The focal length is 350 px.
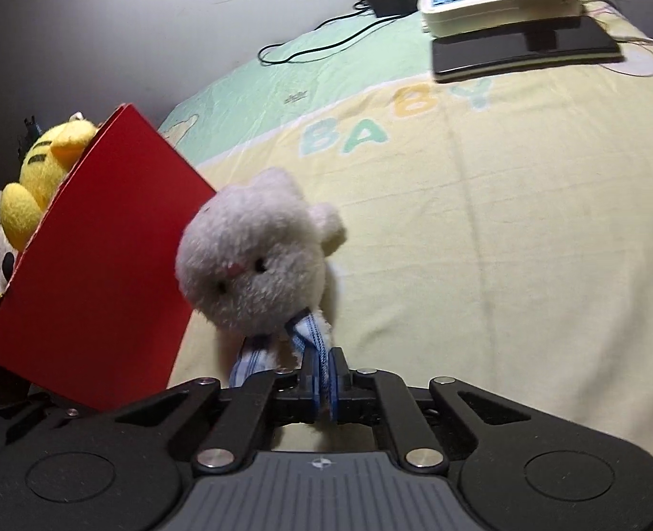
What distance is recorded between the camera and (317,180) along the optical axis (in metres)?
0.26

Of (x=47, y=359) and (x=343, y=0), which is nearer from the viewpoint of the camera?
(x=47, y=359)

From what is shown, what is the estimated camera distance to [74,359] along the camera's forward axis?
16.6cm

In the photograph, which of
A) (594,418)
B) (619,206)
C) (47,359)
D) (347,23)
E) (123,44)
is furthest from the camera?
(123,44)

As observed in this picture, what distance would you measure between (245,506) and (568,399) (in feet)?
0.41

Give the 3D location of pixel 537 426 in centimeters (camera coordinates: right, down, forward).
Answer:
(4.4, 3.4, 6.0)

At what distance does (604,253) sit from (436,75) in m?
0.19

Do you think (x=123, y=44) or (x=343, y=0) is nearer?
(x=343, y=0)

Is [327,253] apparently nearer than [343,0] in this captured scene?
Yes

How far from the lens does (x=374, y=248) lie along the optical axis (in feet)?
0.65

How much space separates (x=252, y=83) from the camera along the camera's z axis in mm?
479

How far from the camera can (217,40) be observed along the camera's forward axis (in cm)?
54.1

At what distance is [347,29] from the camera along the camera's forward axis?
0.43m

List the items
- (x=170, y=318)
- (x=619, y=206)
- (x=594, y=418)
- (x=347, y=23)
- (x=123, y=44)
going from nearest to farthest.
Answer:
(x=594, y=418)
(x=619, y=206)
(x=170, y=318)
(x=347, y=23)
(x=123, y=44)

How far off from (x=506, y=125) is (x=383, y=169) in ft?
0.29

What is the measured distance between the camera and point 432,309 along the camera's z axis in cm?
16.0

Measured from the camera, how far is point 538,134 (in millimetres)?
178

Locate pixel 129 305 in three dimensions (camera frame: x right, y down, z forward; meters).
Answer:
(-0.127, 0.026, 0.205)

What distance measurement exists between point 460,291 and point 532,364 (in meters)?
0.05

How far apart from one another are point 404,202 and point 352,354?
93 millimetres

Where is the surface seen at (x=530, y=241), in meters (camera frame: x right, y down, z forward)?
(0.097, -0.012, 0.150)

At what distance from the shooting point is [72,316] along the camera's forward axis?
16.9 centimetres

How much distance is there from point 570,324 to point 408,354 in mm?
73
